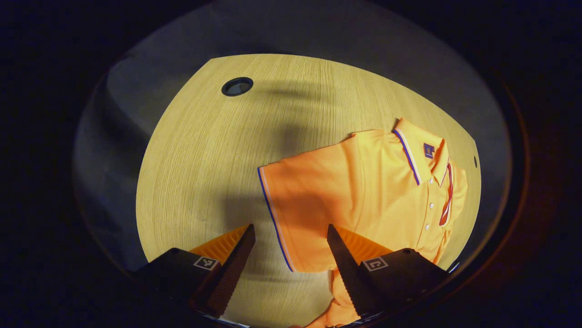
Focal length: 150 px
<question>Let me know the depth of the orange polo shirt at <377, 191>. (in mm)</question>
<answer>162 millimetres</answer>
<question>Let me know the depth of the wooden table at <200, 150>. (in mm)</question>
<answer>174 millimetres</answer>
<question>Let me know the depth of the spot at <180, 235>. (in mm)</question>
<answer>140 millimetres</answer>
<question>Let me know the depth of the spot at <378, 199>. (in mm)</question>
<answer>159 millimetres</answer>
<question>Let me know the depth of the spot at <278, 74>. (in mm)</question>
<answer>217 millimetres</answer>
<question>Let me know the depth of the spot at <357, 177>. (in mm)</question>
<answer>165 millimetres</answer>
